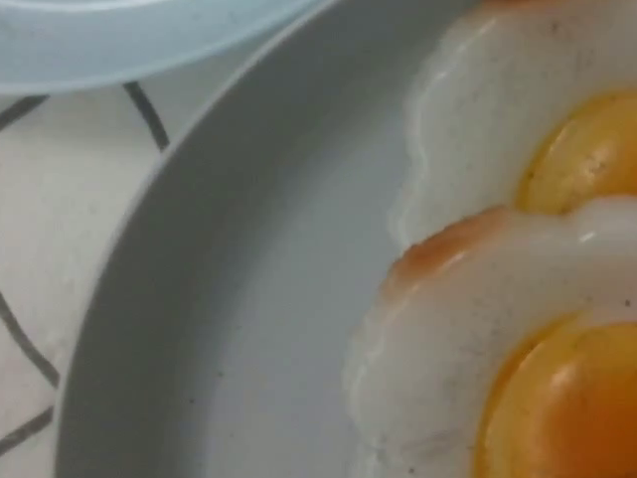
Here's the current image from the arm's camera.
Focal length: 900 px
The camera is separated from the point at (483, 380) by 12.5cm.
Going straight from the point at (559, 202) to the point at (483, 380) covers 2.8cm.
Measured from the camera, the point at (559, 202) is 12.8cm away.
The straight-line distance between the point at (239, 451) and the point at (237, 112) is 5.9cm.
Relative to the camera, the point at (469, 124) sits at a depth of 13.2cm.
Measured from the camera, the point at (102, 330) is 14.5cm away.
Straight-line distance, the point at (469, 124) to the point at (41, 60): 6.7cm.
The distance between the lens and the point at (239, 451) is 15.7cm.
